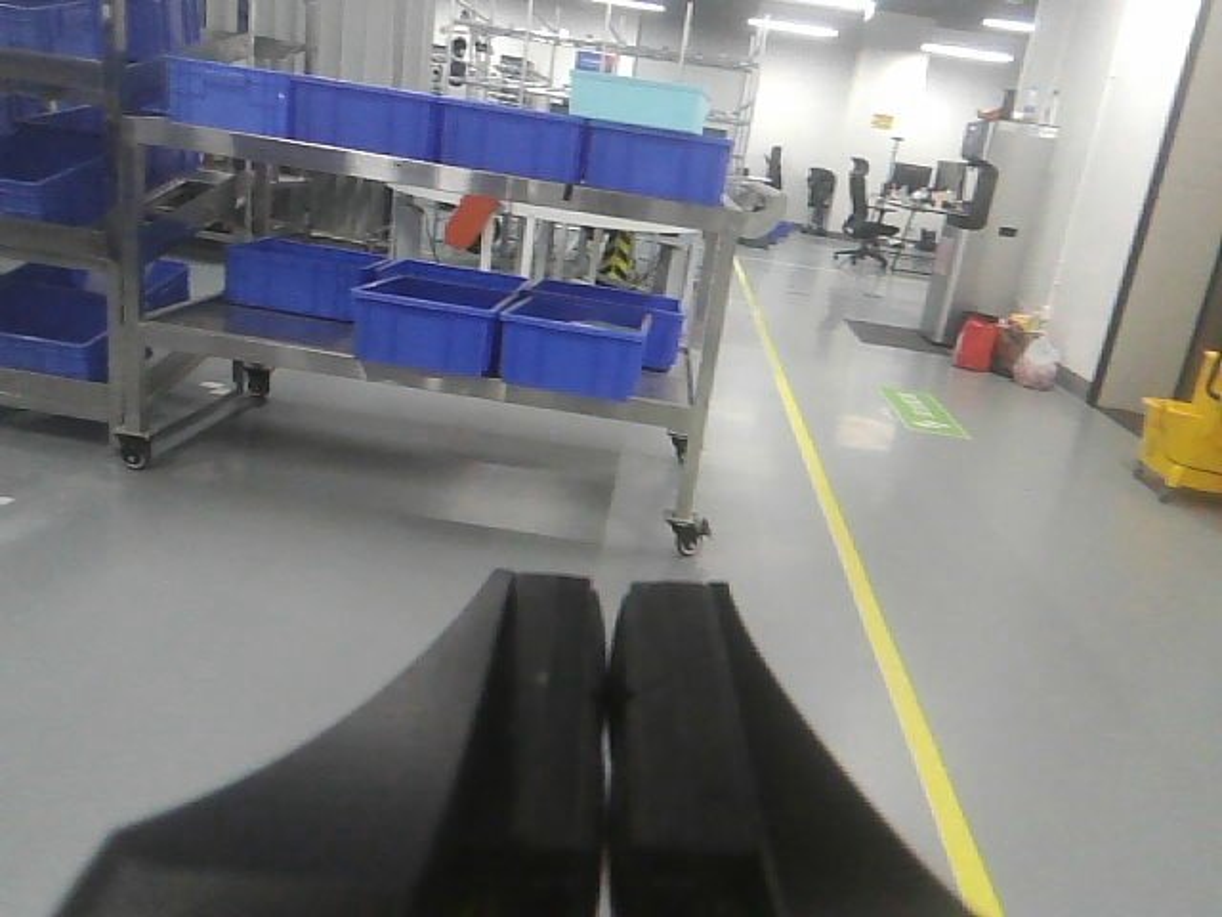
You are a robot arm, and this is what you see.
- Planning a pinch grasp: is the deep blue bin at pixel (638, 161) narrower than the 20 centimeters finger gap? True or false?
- true
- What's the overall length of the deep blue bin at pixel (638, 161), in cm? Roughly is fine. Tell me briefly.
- Maybe 32 centimeters.
